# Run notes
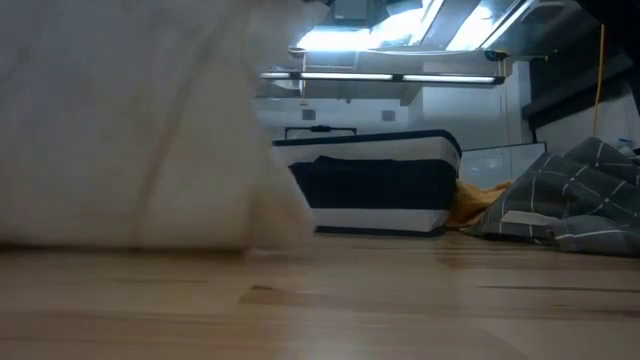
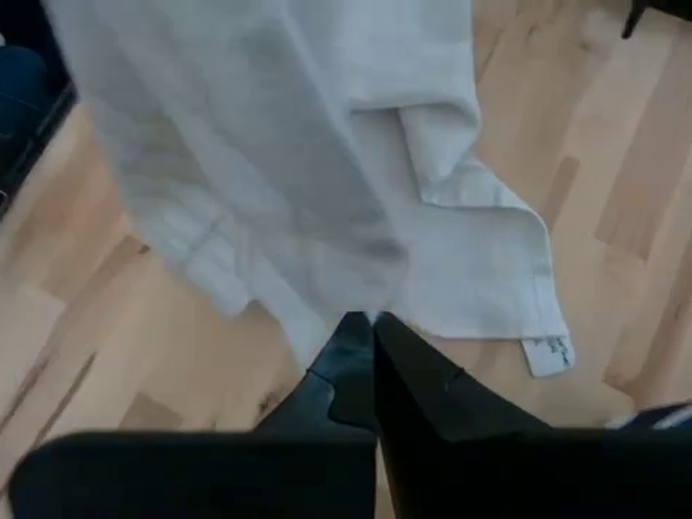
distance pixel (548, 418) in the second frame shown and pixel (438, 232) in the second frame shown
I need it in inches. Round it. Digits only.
6
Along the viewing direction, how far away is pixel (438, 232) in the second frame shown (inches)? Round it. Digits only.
15
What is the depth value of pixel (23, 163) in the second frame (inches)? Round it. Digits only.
16
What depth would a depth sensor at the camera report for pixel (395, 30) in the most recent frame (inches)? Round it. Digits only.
16
